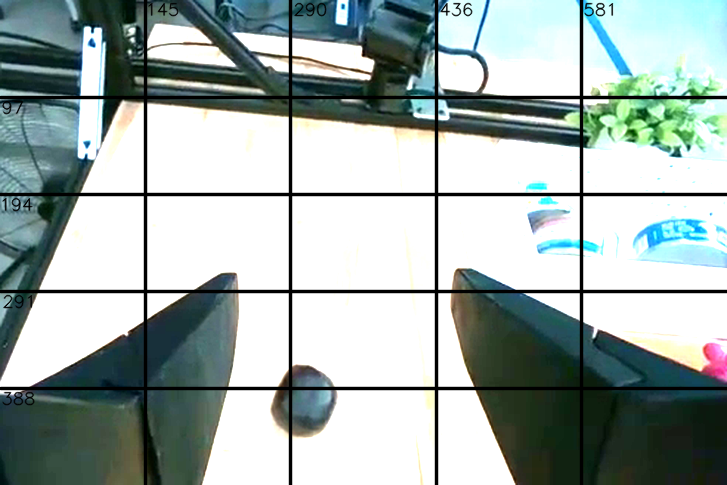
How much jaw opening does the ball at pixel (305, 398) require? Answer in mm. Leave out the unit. 49
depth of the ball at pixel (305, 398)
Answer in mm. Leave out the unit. 388
